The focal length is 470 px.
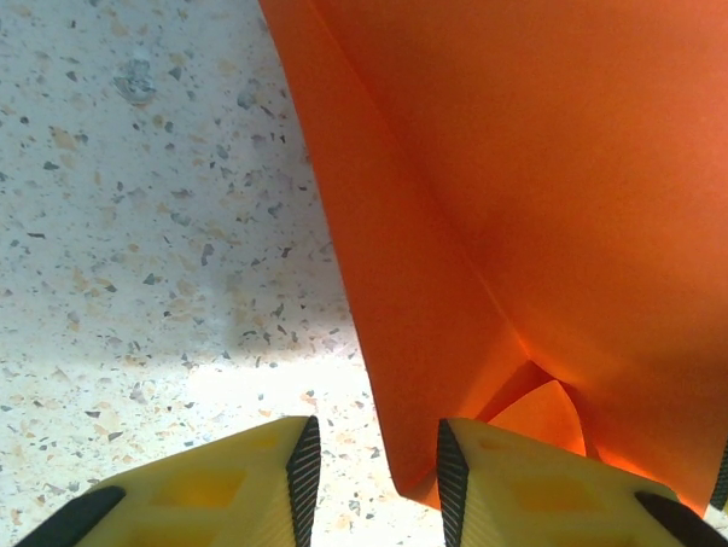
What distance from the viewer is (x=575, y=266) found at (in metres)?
0.095

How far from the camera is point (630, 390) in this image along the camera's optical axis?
0.107 metres

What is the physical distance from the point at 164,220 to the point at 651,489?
99 mm

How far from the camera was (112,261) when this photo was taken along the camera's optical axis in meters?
0.103

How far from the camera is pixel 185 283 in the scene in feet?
0.347

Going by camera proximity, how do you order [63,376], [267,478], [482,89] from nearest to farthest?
[267,478], [482,89], [63,376]

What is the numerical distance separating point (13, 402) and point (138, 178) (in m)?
0.062

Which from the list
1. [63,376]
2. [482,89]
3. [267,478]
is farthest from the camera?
[63,376]

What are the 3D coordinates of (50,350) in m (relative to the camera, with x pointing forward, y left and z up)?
(0.107, 0.071, -0.018)

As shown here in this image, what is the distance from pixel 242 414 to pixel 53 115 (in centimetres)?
7.8

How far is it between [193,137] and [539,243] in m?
0.074

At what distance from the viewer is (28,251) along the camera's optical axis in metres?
0.100

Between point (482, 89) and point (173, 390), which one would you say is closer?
point (482, 89)

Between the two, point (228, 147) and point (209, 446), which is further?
point (228, 147)

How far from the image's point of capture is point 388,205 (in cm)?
9.3

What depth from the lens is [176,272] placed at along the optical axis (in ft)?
0.344

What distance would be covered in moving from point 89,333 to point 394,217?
74mm

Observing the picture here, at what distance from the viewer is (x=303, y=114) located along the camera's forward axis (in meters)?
0.094

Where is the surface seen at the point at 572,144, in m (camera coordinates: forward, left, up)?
(0.083, -0.038, 0.023)

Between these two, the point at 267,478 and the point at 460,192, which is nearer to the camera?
the point at 267,478

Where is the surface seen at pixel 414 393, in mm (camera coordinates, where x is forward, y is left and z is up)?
(96, -10, -24)

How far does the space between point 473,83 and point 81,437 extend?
0.395 ft

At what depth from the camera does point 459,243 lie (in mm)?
101
